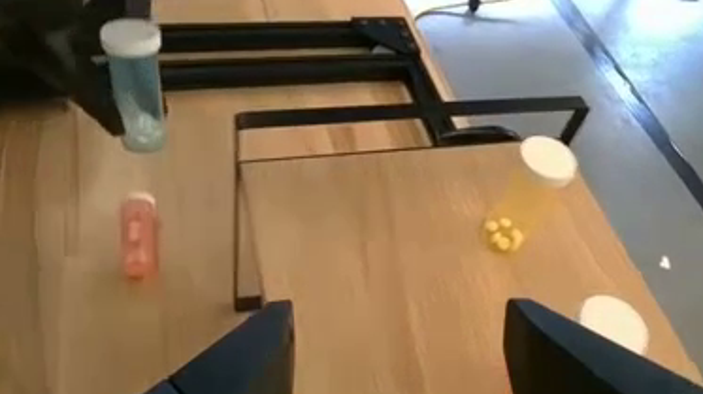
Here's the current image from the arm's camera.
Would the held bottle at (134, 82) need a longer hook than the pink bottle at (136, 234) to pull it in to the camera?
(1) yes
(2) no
(2) no

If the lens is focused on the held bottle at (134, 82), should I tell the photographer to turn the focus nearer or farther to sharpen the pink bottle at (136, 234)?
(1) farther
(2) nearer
(1) farther

